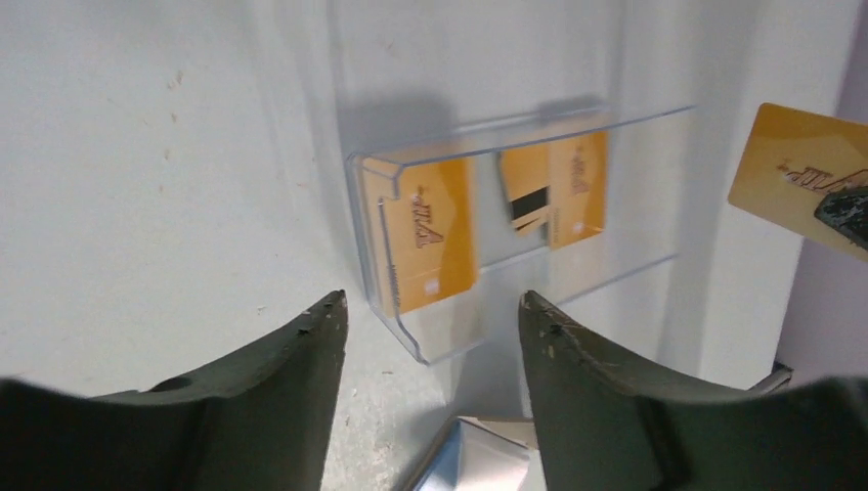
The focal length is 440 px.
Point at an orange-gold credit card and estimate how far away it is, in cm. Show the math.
Location: (806, 148)
Edges: (796, 232), (835, 119)
Span in the image = √((835 - 796)² + (232 - 119)²) = 120 px
Real span ≈ 5.0 cm
Depth = focal length × real span / span in the image = 440 × 5.0 / 120 = 18.3 cm
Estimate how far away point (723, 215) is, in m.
0.425
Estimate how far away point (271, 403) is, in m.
0.080
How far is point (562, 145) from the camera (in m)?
0.283
